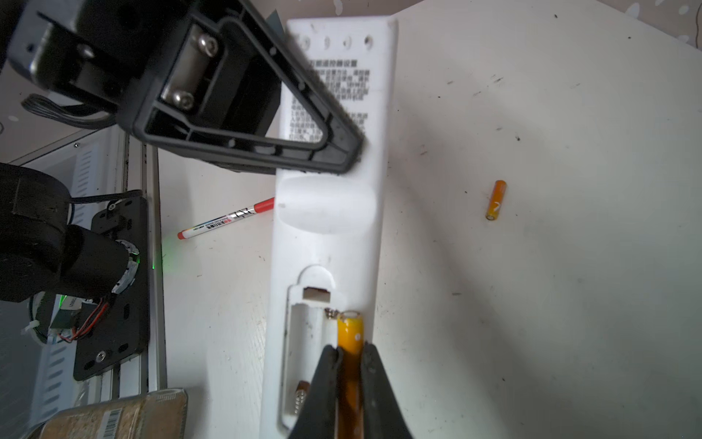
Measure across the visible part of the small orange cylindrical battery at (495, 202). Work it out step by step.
True size ≈ 4.4 cm
Edge pixels: (491, 220), (502, 180)
Size in pixels = √((502 - 491)² + (220 - 180)²) = 41 px
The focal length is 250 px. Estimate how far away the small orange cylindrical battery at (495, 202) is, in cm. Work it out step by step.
Distance from the camera = focal length · true size / size in pixels = 250 · 4.4 / 41 = 26.8 cm
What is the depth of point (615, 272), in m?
0.217
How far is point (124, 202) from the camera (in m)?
0.333
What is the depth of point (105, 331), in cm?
25.6
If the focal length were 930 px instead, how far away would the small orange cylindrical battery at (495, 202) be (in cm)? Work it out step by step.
Distance from the camera = focal length · true size / size in pixels = 930 · 4.4 / 41 = 99.8 cm
